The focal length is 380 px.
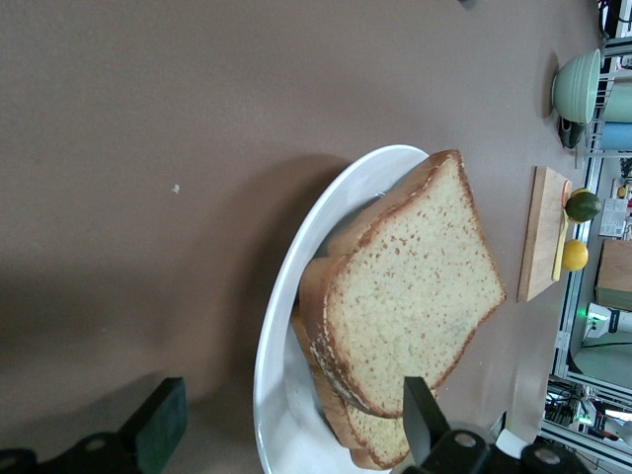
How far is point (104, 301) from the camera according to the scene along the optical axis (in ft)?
0.449

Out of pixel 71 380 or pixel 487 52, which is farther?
pixel 487 52

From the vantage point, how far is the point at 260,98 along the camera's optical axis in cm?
17.8

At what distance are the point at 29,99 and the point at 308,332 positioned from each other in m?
0.136

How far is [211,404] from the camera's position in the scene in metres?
0.180

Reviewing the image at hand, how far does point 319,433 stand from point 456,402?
321mm

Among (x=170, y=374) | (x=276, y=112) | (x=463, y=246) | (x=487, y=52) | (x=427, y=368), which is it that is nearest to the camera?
(x=170, y=374)

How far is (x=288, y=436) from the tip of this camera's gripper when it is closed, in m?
0.045

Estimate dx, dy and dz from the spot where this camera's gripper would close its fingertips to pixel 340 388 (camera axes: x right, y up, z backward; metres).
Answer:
(0.020, -0.009, -0.021)

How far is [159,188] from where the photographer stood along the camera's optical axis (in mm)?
147

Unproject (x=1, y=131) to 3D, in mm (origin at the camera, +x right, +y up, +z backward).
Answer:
(-91, 31, -109)

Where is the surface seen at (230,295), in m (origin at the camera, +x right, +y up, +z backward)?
(-0.042, -0.026, -0.181)

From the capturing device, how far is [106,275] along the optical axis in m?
0.136

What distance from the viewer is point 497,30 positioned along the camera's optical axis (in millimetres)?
409

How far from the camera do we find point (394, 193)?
0.701ft

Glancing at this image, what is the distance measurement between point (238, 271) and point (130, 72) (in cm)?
9.3

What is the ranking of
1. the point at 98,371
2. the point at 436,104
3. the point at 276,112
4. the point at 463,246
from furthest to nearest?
the point at 436,104
the point at 463,246
the point at 276,112
the point at 98,371

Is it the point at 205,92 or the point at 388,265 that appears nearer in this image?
the point at 205,92

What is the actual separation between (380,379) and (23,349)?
5.80 inches

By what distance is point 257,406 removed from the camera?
0.503 ft

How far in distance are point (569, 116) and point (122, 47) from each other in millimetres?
740

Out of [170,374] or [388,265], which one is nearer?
[170,374]

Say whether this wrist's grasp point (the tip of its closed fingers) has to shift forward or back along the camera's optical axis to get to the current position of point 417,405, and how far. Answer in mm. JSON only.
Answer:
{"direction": "back", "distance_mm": 39}

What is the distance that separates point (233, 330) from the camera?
0.185 metres

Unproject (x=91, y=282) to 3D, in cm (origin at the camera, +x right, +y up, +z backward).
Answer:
(-7.9, -1.4, -13.2)

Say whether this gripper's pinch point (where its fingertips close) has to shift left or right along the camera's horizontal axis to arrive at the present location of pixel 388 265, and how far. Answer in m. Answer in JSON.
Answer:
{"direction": "right", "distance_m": 0.046}

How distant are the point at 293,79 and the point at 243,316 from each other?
121 millimetres
